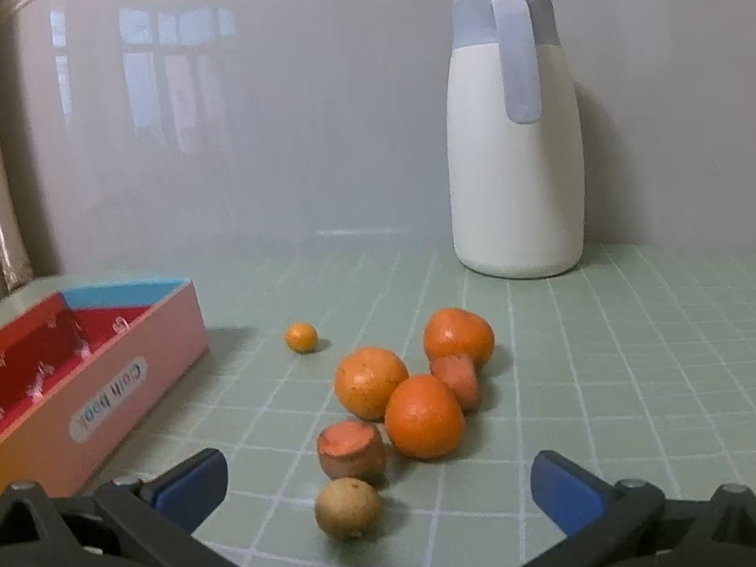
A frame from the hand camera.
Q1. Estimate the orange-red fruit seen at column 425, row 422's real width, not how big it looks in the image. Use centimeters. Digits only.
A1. 3.6

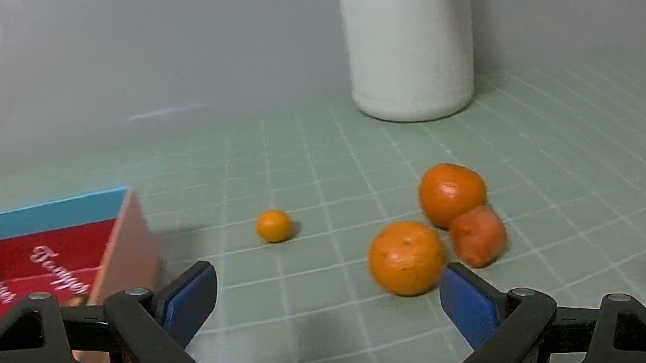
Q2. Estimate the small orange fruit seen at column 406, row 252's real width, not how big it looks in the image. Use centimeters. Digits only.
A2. 4.0

